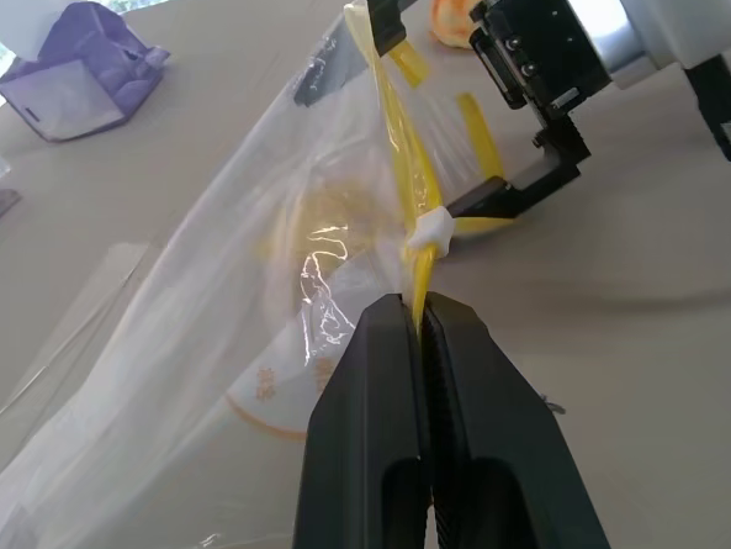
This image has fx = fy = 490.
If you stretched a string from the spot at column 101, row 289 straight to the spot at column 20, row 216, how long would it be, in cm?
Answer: Approximately 15.8cm.
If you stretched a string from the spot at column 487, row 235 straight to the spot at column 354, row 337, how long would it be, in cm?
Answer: Approximately 12.9cm.
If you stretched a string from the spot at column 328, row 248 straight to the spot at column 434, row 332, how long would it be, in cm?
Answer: Approximately 8.0cm.
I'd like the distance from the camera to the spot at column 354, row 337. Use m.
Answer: Approximately 0.080m.
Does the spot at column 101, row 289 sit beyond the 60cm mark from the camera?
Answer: No.
